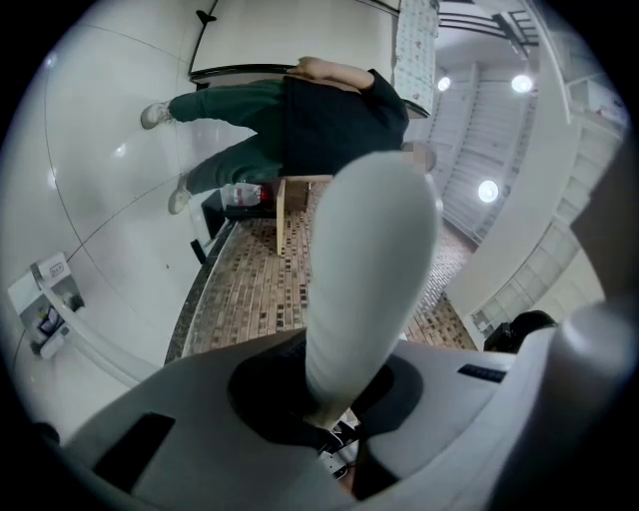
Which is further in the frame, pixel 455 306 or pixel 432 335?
pixel 455 306

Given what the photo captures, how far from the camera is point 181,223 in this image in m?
0.809

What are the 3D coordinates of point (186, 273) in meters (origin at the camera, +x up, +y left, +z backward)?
(-0.159, 1.002, -0.896)

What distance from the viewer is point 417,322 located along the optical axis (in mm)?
1047

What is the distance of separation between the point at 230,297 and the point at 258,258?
0.451 m

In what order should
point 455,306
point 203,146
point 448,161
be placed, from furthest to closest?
1. point 448,161
2. point 455,306
3. point 203,146

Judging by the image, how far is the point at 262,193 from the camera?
1.600m

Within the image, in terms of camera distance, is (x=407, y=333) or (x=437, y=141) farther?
(x=437, y=141)

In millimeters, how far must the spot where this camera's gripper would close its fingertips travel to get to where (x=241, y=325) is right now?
1002

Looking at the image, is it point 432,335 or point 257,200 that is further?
point 257,200

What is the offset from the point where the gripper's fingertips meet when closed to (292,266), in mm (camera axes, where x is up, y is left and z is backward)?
(-76, 267, -1224)

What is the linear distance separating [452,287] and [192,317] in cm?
230.6

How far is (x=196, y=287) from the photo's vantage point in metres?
0.958

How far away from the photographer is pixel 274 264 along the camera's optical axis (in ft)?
4.312

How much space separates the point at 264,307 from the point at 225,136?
176.4 cm

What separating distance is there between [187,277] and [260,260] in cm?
62.2

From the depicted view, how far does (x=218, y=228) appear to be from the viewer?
1.381 meters

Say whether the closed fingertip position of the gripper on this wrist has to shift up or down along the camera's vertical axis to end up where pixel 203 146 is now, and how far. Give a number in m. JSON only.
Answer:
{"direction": "up", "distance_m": 0.927}

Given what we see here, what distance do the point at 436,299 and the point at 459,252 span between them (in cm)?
173.4

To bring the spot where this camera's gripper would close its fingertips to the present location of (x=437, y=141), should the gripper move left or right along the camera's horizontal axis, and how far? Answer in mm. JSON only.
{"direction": "right", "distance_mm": 4249}

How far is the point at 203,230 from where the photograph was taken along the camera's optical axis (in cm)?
112.1

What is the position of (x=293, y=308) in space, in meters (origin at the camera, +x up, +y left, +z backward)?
(-0.401, 0.197, -1.022)

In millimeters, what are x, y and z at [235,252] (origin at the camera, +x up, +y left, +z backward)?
(6, 833, -1348)

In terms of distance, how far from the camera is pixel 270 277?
1.194m

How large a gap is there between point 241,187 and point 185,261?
0.979 m

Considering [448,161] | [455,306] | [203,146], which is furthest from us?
[448,161]

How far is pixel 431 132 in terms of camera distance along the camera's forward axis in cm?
403.5
